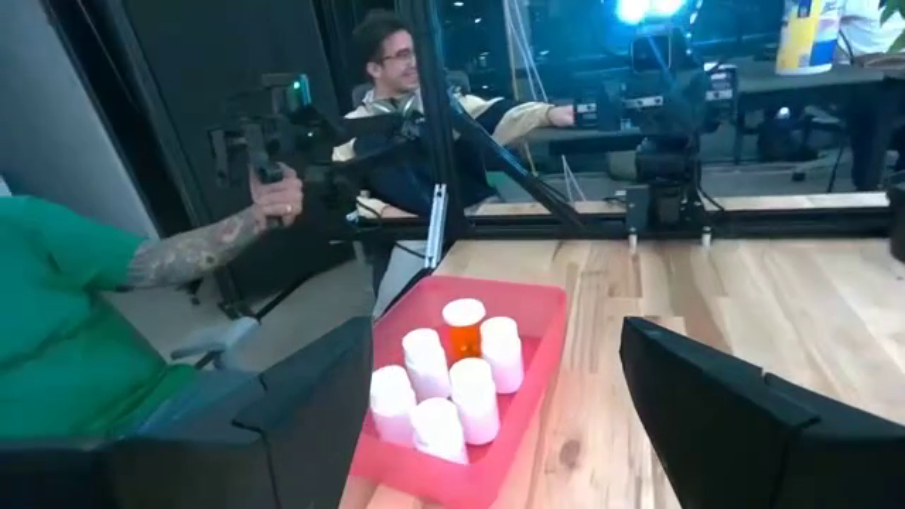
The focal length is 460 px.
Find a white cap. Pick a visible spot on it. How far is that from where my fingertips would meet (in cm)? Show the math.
Where the fingertips would meet: pixel (502, 334), depth: about 10.9 cm
White cap: pixel (463, 311), depth: about 49.9 cm
Ahead = object depth - fingertip depth = 49.9 - 10.9 = 39.0 cm
Right of the fingertips: about -0.5 cm
Down from the fingertips: about 4.2 cm
Straight-line distance = sqrt(ahead^2 + right^2 + down^2) = sqrt(39.0^2 + (-0.5)^2 + 4.2^2) = 39.2 cm
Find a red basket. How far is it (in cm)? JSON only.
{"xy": [447, 482], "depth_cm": 34.4}
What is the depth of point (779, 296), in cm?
55.6
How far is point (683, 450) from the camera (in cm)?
8.2
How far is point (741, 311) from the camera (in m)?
0.539
